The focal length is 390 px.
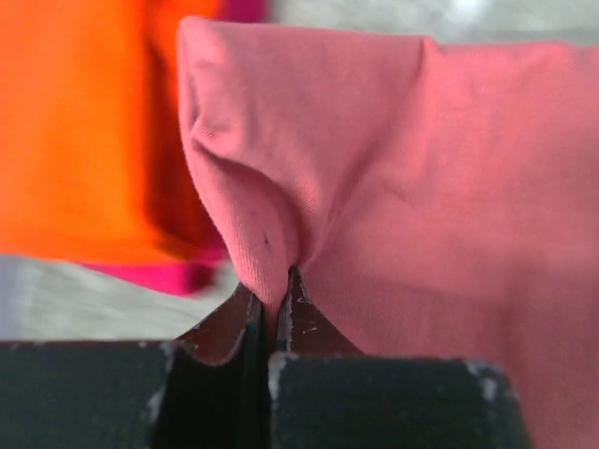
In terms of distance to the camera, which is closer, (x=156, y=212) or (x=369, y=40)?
(x=369, y=40)

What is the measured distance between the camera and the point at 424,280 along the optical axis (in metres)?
0.162

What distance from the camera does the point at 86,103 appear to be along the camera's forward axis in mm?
173

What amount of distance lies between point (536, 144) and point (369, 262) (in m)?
0.076

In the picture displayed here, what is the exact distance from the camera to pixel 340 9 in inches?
7.29

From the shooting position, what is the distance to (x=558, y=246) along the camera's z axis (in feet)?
0.475

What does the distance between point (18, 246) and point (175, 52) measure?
148 mm

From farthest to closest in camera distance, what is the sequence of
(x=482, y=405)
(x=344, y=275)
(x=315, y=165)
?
(x=344, y=275) > (x=315, y=165) > (x=482, y=405)

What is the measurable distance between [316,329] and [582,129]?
4.84 inches

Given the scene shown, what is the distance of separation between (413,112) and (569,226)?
0.234 feet

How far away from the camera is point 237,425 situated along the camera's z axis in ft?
0.196

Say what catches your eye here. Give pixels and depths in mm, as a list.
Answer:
- pink-red shirt (171,277): 213 mm

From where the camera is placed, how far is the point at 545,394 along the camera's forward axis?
0.147m

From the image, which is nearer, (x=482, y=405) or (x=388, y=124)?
(x=482, y=405)

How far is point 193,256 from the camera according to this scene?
202 millimetres

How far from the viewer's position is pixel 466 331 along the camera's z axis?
157mm

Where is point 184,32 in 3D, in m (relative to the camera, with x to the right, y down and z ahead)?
(-0.040, -0.067, 0.136)

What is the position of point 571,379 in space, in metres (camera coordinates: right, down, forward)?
(0.100, 0.057, 0.143)
